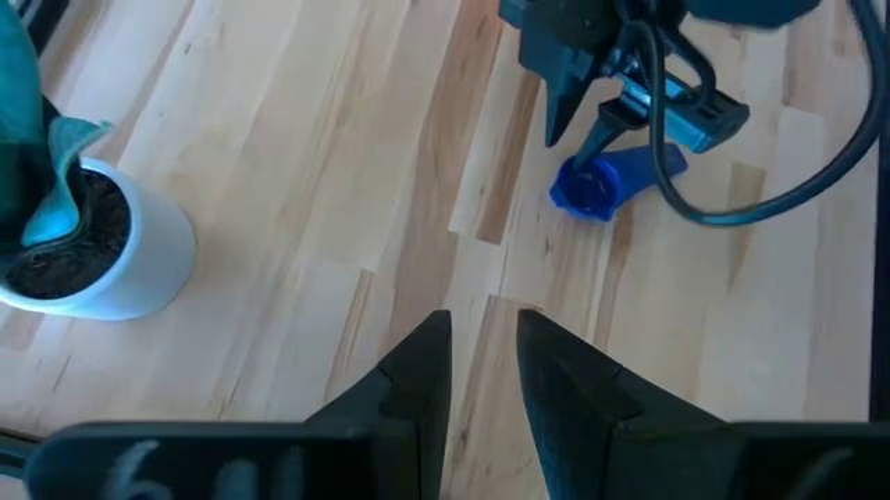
The approach depth from the fingertips to the plant pot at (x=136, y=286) is about 17 cm.
The distance separating the separate blue cup from the fingertips is 29 cm.
The side-to-side move that centers the gripper on the plant pot is 21 cm to the left.
